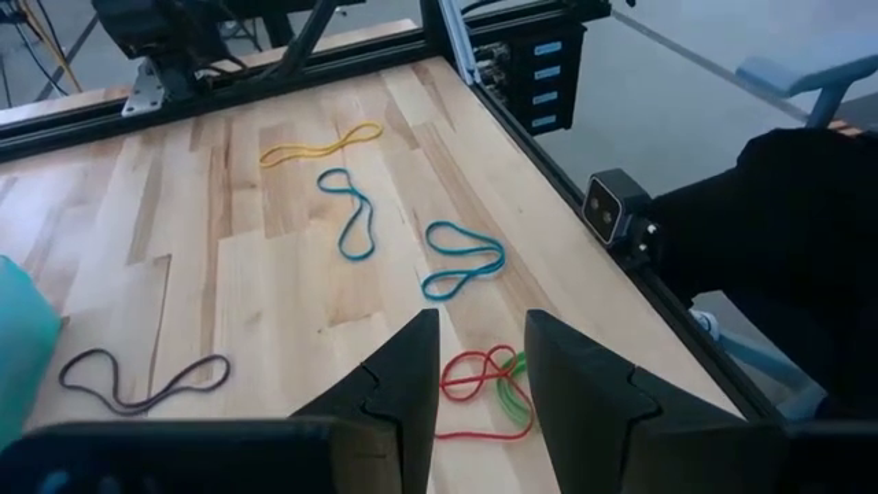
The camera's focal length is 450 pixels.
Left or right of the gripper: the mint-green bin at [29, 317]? left
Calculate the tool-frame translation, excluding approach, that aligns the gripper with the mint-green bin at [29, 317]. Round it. left by 32 cm; down by 10 cm
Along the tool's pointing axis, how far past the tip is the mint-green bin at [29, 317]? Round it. 20 cm
